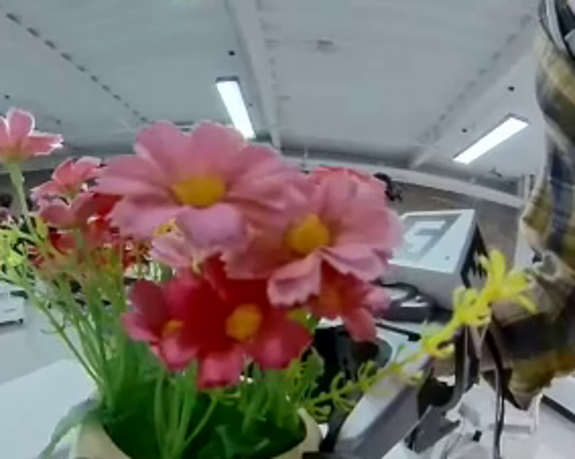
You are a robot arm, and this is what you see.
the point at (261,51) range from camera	2.67 m
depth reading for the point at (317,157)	4.73 m
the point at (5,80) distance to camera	2.55 m
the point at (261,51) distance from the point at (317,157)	2.20 m
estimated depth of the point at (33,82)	2.74 m
